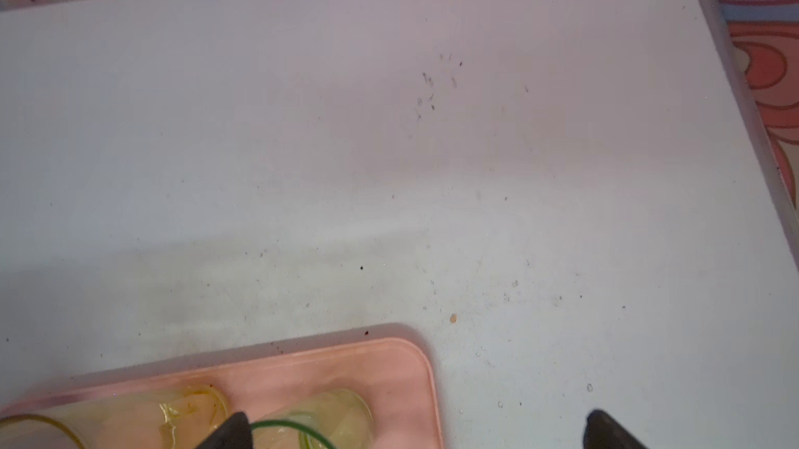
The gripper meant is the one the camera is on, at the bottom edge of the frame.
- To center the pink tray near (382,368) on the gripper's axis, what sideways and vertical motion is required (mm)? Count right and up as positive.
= (-31, -145)
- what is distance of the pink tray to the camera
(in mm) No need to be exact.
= 303
